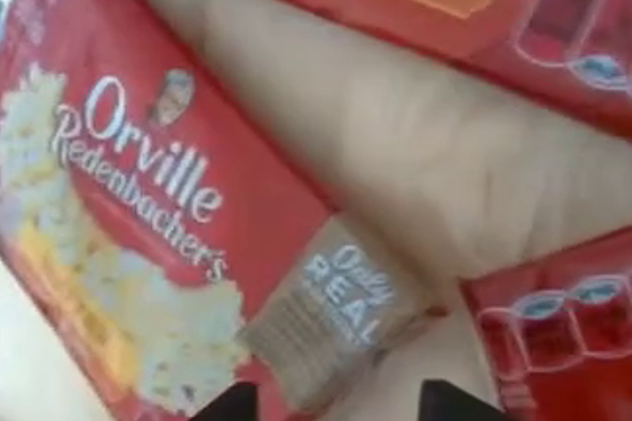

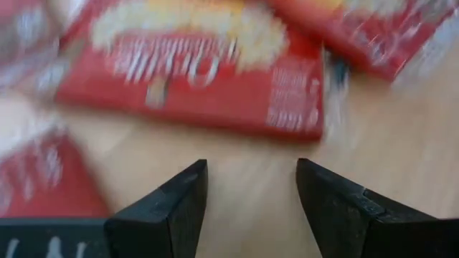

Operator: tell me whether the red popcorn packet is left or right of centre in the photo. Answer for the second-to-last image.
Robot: left
